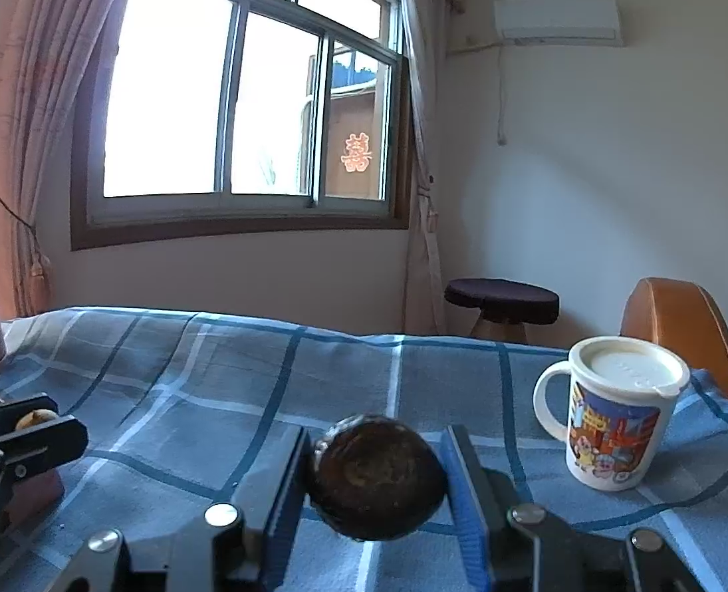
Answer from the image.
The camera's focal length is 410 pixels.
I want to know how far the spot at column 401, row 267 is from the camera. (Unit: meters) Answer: 2.5
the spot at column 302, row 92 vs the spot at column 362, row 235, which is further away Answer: spot at column 362, row 235
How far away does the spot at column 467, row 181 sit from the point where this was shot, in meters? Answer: 2.5
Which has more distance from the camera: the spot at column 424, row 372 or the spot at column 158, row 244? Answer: spot at column 158, row 244
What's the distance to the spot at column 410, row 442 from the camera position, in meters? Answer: 0.1
